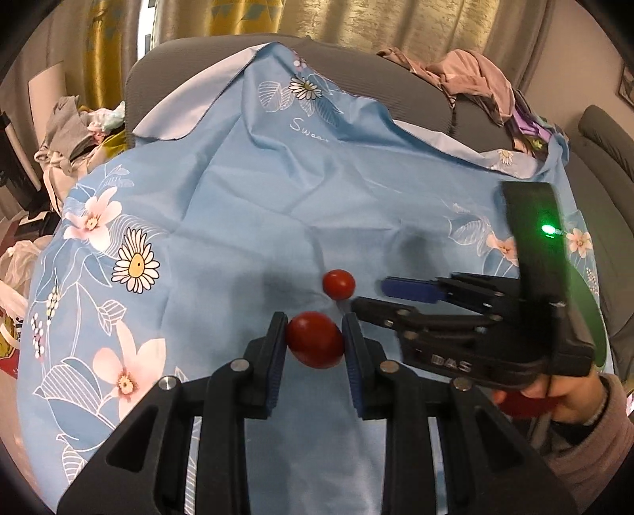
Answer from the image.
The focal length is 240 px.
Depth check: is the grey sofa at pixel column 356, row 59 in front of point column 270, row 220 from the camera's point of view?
Nope
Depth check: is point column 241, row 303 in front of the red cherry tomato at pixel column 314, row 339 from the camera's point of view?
Nope
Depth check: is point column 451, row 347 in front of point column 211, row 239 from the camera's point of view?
Yep
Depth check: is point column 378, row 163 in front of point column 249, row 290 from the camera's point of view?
Nope
